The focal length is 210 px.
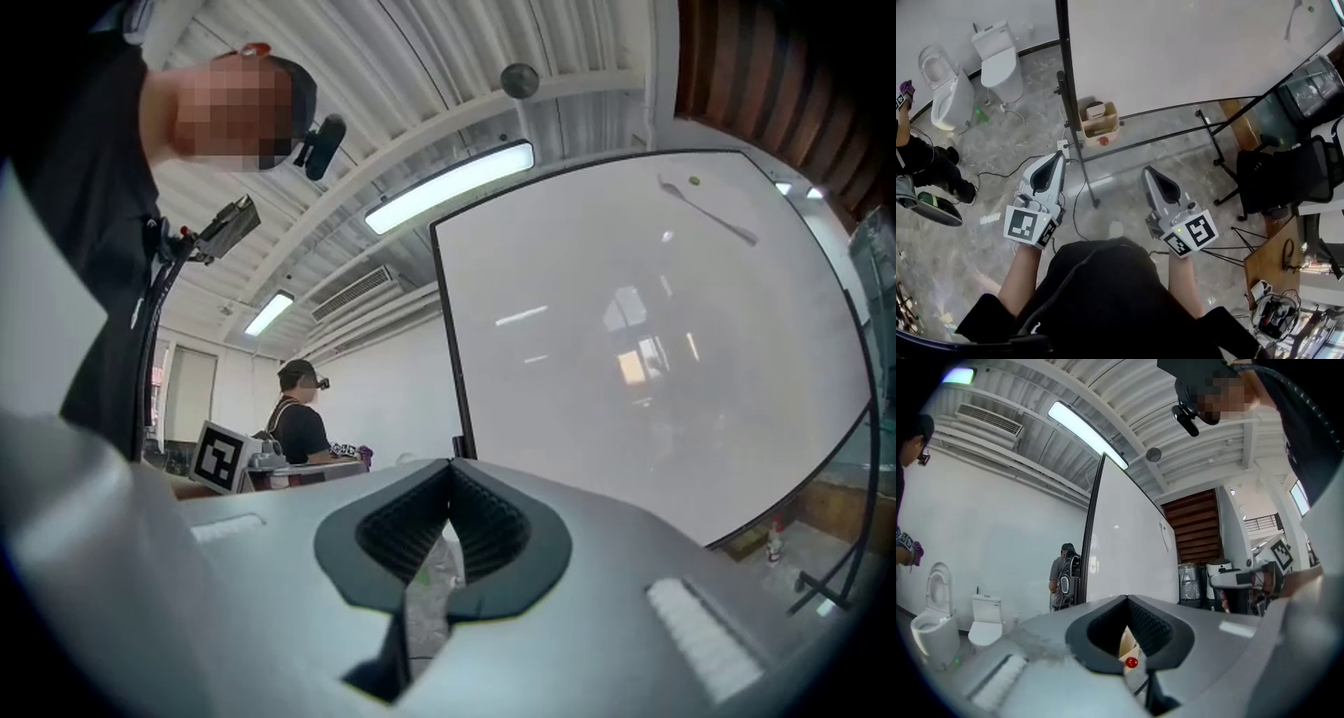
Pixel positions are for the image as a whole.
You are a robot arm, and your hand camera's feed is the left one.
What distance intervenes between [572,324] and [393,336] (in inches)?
107.88

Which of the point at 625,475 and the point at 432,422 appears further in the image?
the point at 432,422

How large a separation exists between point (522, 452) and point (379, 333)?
2.833 metres

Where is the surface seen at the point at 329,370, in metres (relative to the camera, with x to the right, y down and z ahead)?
(-2.048, 0.285, 3.254)

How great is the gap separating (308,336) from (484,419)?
3.646m

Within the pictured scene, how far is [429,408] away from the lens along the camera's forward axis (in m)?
2.448

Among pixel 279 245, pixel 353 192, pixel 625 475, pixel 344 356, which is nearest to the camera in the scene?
pixel 625 475

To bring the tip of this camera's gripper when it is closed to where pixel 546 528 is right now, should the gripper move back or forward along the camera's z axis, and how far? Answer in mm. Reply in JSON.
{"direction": "back", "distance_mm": 53}

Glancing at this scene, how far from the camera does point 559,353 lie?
352 millimetres

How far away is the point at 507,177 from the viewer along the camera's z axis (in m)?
1.109

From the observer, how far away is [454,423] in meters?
2.294

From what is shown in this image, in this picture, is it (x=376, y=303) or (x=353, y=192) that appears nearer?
(x=353, y=192)

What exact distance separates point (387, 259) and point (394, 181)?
835 millimetres

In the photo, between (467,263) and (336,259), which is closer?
(467,263)

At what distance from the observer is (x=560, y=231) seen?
39.9cm

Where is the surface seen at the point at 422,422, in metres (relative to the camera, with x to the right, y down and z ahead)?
(-0.354, 0.808, 2.448)

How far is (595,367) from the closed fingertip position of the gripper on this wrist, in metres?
0.334

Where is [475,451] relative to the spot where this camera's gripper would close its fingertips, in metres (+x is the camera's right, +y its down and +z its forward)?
(0.051, 0.126, 0.263)

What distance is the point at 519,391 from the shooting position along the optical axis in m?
0.366

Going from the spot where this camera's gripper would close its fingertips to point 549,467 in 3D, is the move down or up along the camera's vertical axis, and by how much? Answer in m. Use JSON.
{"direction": "down", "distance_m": 0.140}

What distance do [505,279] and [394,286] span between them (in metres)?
1.987

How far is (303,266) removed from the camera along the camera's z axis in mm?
1860

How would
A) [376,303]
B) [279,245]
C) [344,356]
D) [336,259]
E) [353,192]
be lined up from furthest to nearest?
[344,356] → [376,303] → [336,259] → [279,245] → [353,192]

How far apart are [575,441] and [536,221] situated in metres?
0.475

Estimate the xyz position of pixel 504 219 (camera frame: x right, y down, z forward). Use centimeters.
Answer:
(13.2, -33.3, 46.4)

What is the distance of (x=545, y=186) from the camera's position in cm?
43.9

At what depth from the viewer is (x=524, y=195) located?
45.8cm
